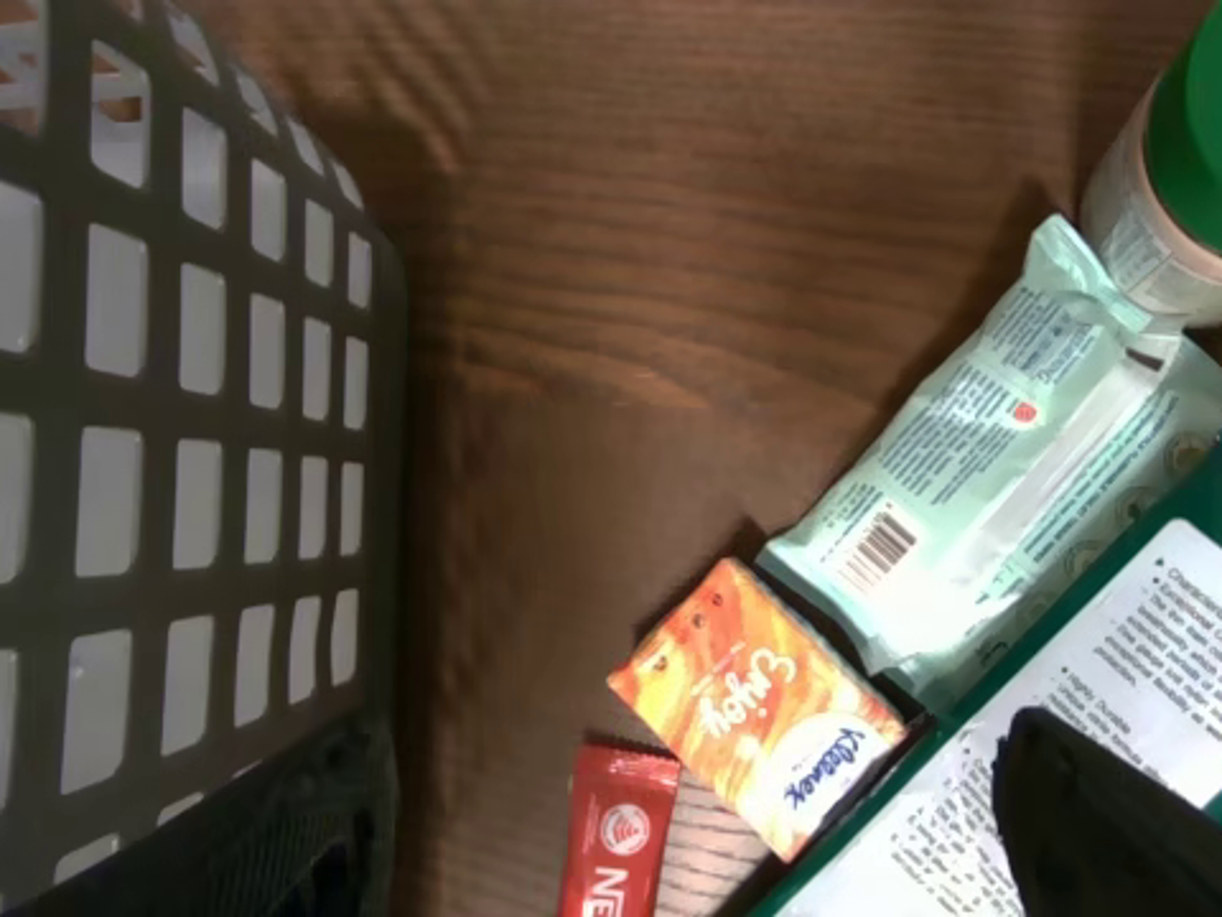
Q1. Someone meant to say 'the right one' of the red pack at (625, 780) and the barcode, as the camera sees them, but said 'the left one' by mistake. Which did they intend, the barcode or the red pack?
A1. the barcode

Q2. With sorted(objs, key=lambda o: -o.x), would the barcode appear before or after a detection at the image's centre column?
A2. before

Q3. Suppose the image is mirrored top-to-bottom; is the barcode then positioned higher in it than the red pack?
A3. no

